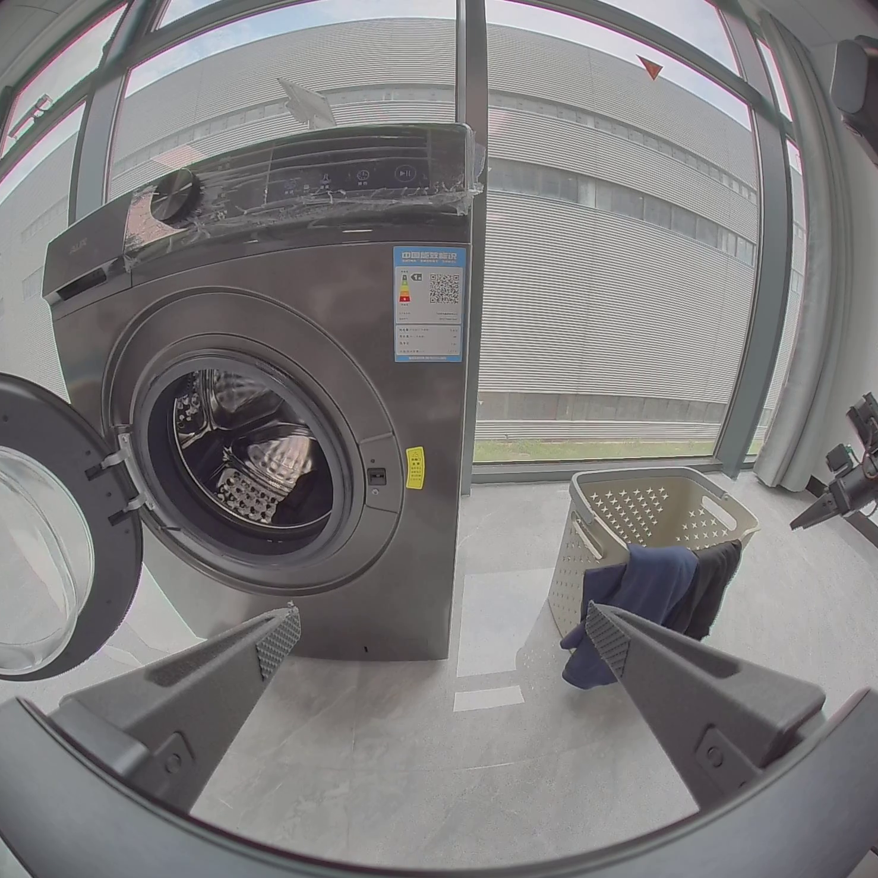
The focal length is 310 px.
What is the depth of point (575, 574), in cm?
55.6
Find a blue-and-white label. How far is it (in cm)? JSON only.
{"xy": [427, 274], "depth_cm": 26.0}
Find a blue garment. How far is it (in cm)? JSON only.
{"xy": [653, 581], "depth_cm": 37.7}
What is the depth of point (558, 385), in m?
1.140
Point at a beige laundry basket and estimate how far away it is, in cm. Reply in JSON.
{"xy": [672, 505], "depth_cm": 65.7}
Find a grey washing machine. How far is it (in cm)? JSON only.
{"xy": [261, 315], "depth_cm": 27.2}
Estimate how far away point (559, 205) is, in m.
0.824
